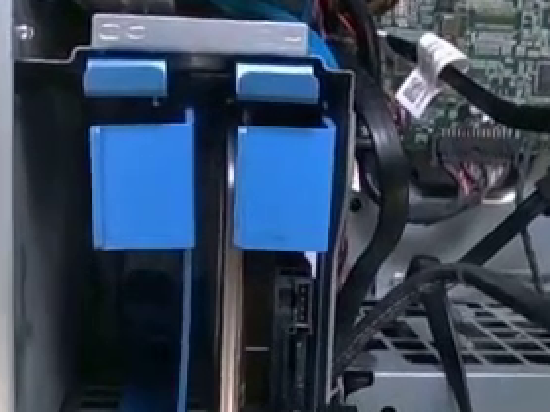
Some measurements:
direct distance the surface at x=134, y=340–the surface at x=283, y=171: 17.1 centimetres
measured depth of the surface at x=260, y=365: 17.3 centimetres
closer one (the surface at x=230, y=140, the surface at x=134, y=340): the surface at x=230, y=140
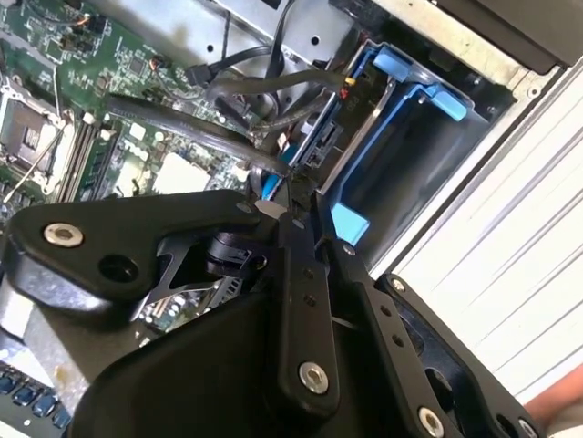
direct distance the surface at x=544, y=40–the surface at x=207, y=35: 26.0 centimetres
measured depth of the surface at x=129, y=87: 32.6 centimetres
closer one (the surface at x=348, y=107, the surface at x=207, y=35): the surface at x=348, y=107
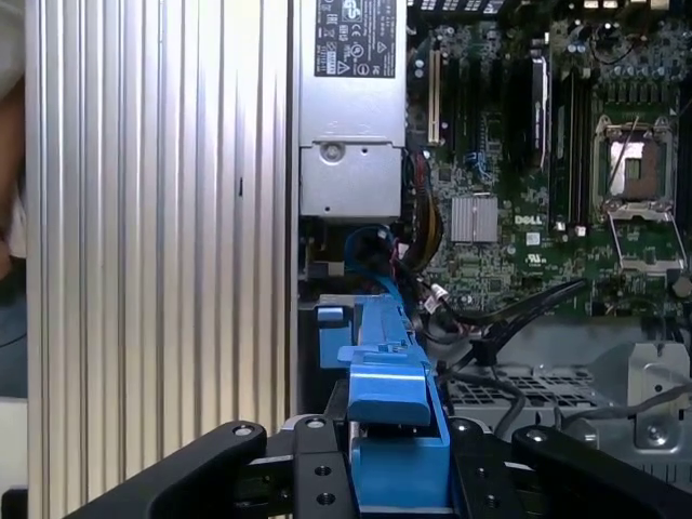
direct distance the surface at x=90, y=131–the surface at x=582, y=273: 50.7 centimetres
measured depth of the surface at x=49, y=95: 42.6 centimetres
closer one (the surface at x=460, y=31, the surface at x=396, y=167): the surface at x=396, y=167
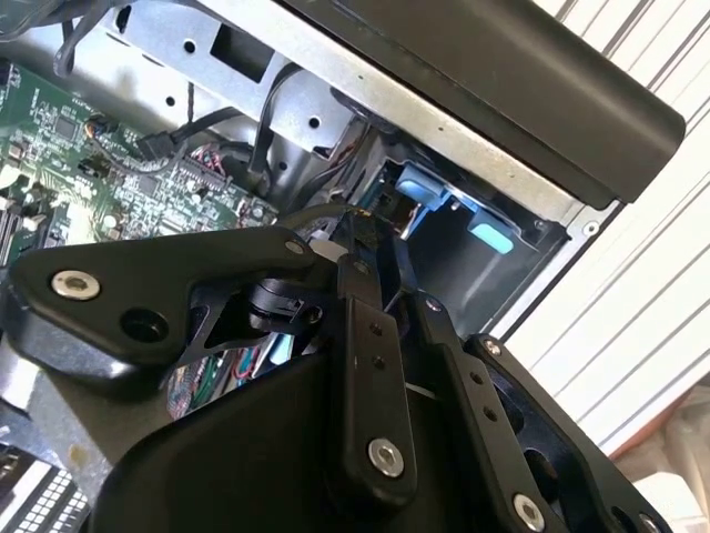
direct distance the surface at x=188, y=430–the surface at x=688, y=130: 35.8 centimetres
measured depth of the surface at x=261, y=294: 10.3 centimetres
